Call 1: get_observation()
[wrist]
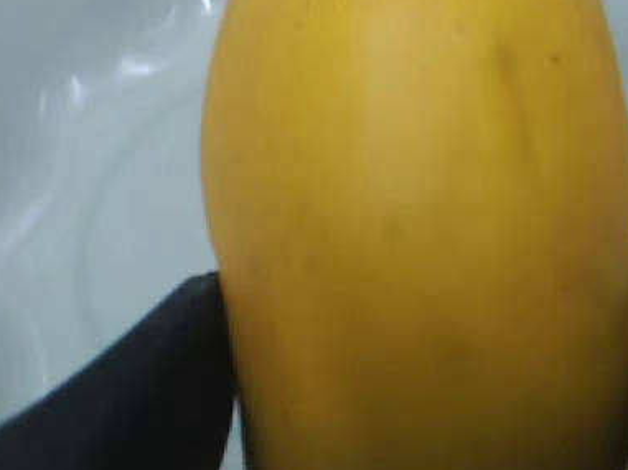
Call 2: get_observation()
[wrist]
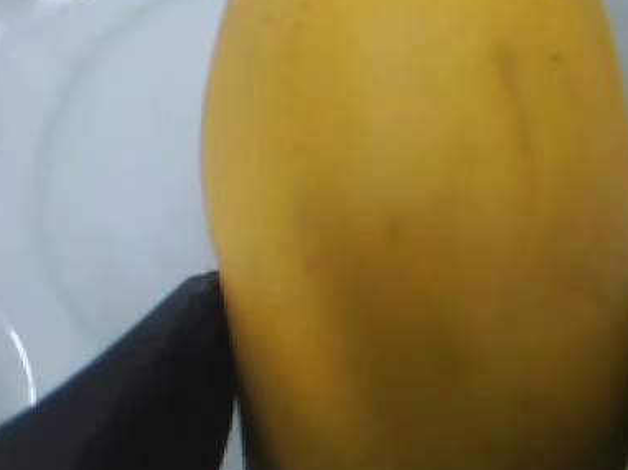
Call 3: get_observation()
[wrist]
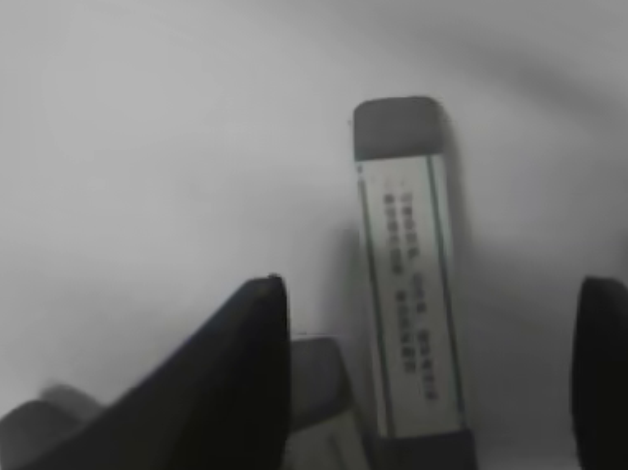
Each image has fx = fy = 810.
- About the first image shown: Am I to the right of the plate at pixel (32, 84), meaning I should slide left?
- yep
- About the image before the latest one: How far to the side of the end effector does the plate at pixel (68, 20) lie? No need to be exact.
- 8 centimetres left
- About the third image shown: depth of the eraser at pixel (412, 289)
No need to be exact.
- 14 centimetres
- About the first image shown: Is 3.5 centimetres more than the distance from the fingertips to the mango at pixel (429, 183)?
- nope
